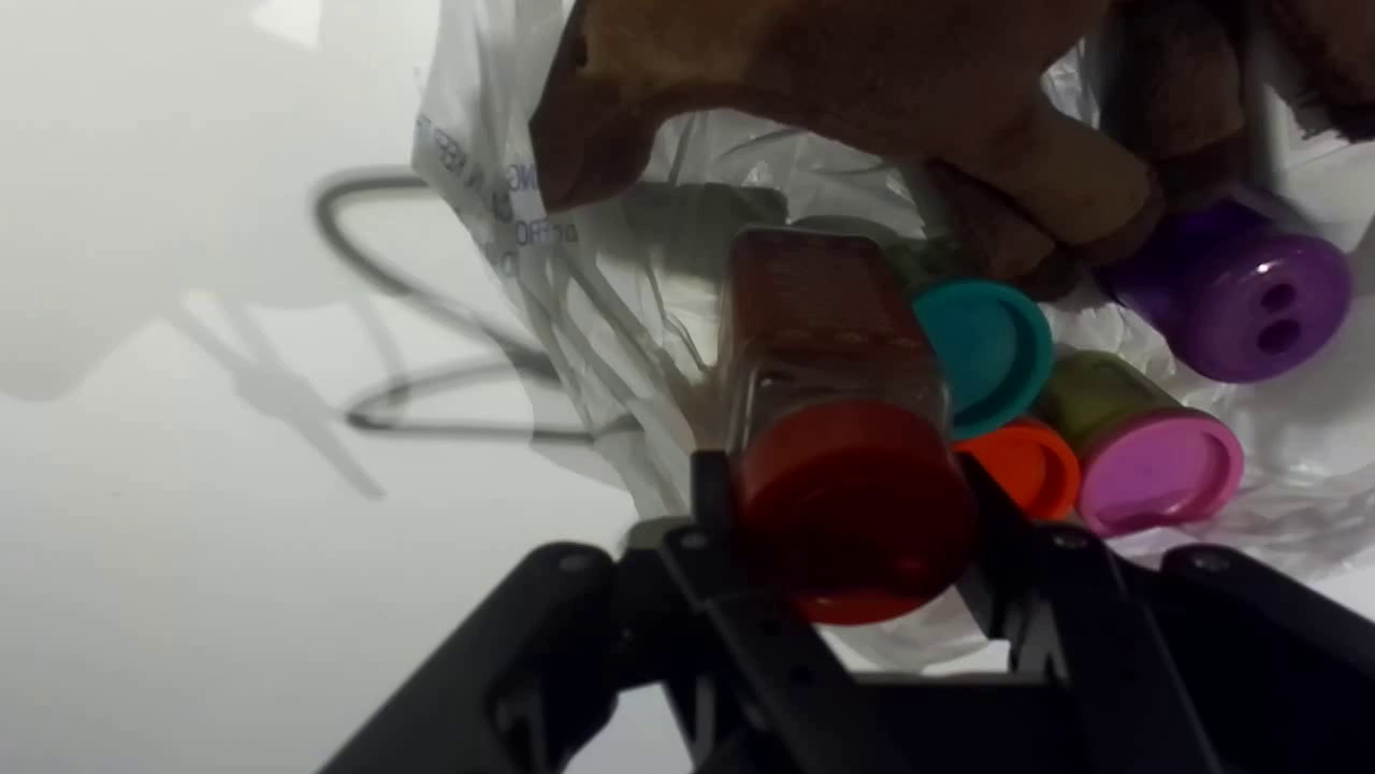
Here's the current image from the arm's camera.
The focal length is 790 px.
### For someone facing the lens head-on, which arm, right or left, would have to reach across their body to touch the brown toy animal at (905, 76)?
Right

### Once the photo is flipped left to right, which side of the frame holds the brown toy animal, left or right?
Left

